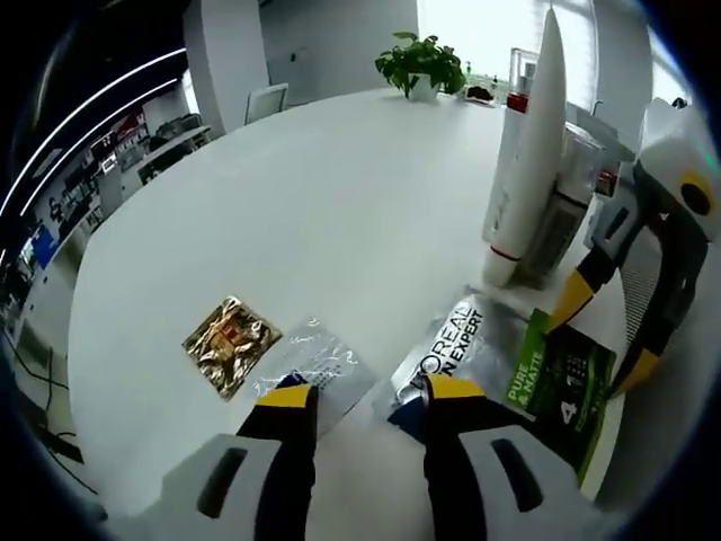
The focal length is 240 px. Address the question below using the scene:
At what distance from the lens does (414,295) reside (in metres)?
0.16

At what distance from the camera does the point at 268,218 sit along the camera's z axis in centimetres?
24.4

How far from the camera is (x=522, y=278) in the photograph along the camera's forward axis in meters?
0.16

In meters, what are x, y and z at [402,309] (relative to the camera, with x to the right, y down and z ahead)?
(0.024, 0.026, 0.155)

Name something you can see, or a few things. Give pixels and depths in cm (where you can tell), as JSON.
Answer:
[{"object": "tall white tube", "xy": [527, 147], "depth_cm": 8.6}, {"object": "squat bottle", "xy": [566, 209], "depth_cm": 10.2}, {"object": "potted plant", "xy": [421, 64]}, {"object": "white table", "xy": [314, 203], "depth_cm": 25.5}, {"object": "small silver sachet", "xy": [321, 358], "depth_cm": 13.6}, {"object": "gold sachet", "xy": [229, 342], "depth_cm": 14.6}]

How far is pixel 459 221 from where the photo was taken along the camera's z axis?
8.45 inches

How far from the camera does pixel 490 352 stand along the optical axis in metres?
0.12

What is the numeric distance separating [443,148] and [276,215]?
0.970 feet

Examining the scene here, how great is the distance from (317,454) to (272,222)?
21.8 cm

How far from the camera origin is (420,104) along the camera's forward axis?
0.71 metres

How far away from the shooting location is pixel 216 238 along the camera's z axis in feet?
0.76

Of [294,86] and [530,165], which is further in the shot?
[294,86]

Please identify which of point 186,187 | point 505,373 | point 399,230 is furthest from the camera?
point 186,187

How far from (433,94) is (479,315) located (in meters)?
0.98

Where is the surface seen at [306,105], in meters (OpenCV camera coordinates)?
(-0.282, -0.784, 0.916)

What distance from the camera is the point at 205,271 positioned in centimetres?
19.8

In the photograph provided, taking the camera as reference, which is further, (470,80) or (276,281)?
(470,80)
